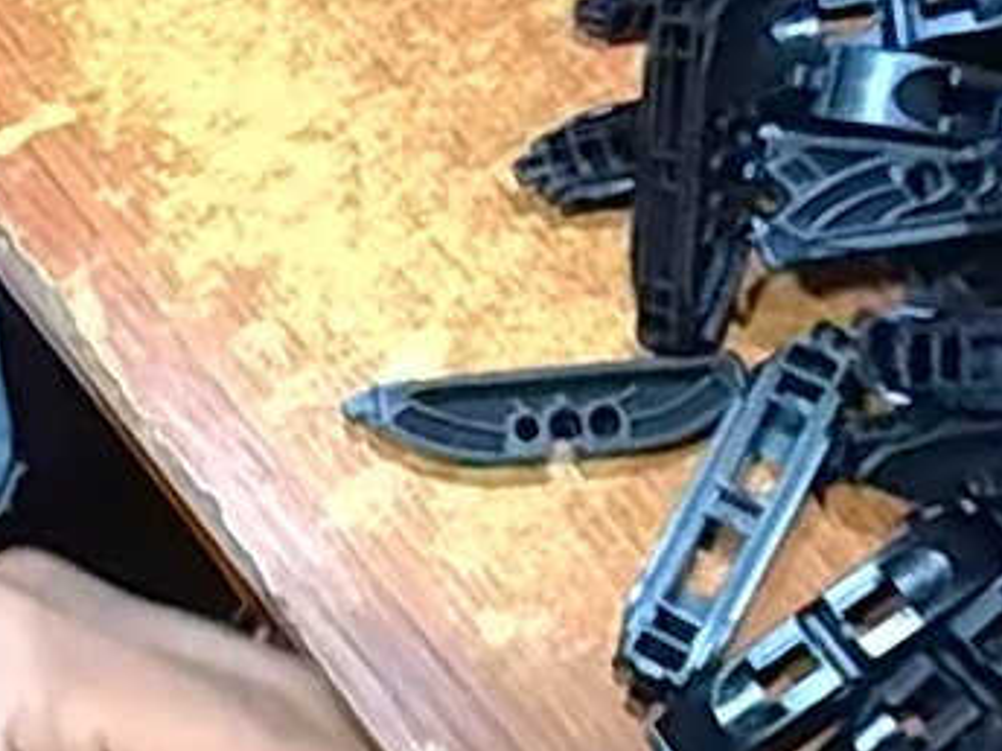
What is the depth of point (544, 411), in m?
0.333
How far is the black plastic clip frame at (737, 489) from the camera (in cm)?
33.2
